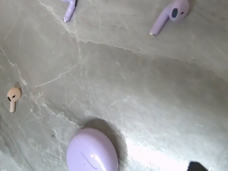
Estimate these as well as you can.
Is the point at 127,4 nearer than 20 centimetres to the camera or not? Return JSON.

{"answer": true}

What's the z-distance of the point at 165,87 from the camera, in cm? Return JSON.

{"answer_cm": 16.4}

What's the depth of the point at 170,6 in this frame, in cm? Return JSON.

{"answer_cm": 14.6}

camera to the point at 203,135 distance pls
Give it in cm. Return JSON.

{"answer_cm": 15.8}

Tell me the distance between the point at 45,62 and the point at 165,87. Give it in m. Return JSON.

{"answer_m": 0.129}

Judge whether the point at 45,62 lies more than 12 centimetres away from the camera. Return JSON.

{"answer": true}

